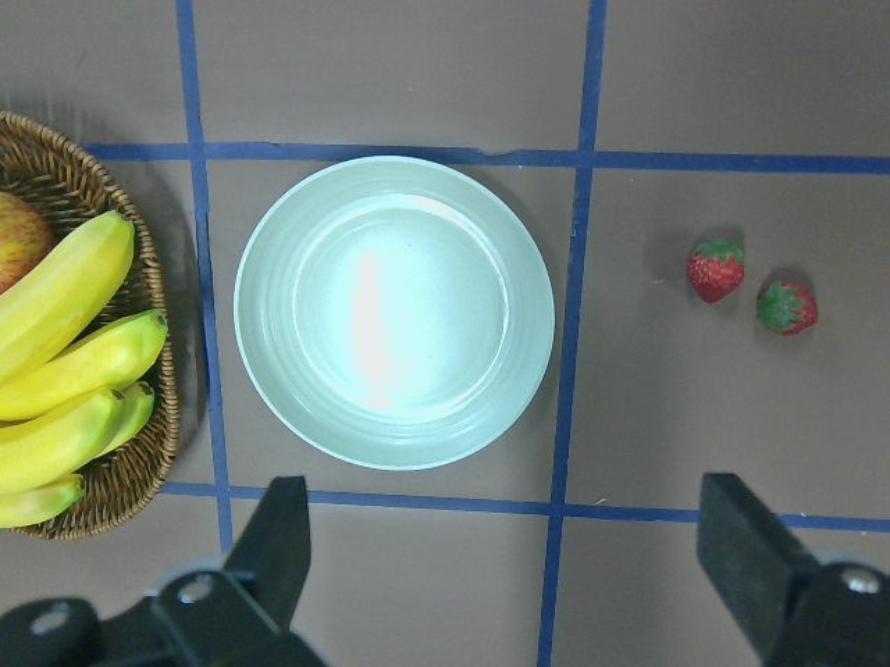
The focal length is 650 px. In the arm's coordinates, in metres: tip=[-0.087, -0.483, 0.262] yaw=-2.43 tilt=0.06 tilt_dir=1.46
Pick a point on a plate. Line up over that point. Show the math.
Plate: pixel (394, 295)
Going straight down, the gripper lands at: (502, 293)
Error right in the picture: about -0.068 m
Error up in the picture: about -0.001 m
Picture right, in the arm's axes = (cos(yaw), sin(yaw)) = (cos(-2.43), sin(-2.43)) = (-0.757, -0.653)
Picture up, in the arm's axes = (-sin(yaw), cos(yaw)) = (0.653, -0.757)
Move = error right * picture right + error up * picture up = -0.068 * (-0.757, -0.653) + (-0.001) * (0.653, -0.757) = (0.051, 0.045) m
Goal = tip + move = (-0.087, -0.483) + (0.051, 0.045) = (-0.036, -0.438) m
Length of the move = sqrt(0.051^2 + 0.045^2) = 0.068 m
Already lined up (within 0.02 m)? 0.068 >= 0.02, so no
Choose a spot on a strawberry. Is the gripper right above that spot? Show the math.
Strawberry: pixel (715, 267)
Going straight down, the gripper lands at: (502, 293)
Error right in the picture: about 0.123 m
Error up in the picture: about 0.018 m
Picture right, in the arm's axes = (cos(yaw), sin(yaw)) = (cos(-2.43), sin(-2.43)) = (-0.757, -0.653)
Picture up, in the arm's axes = (-sin(yaw), cos(yaw)) = (0.653, -0.757)
Move = error right * picture right + error up * picture up = 0.123 * (-0.757, -0.653) + 0.018 * (0.653, -0.757) = (-0.081, -0.094) m
Goal = tip + move = (-0.087, -0.483) + (-0.081, -0.094) = (-0.168, -0.577) m
Length of the move = sqrt((-0.081)^2 + (-0.094)^2) = 0.124 m
Lined up (within 0.02 m)? 0.124 >= 0.02, so no
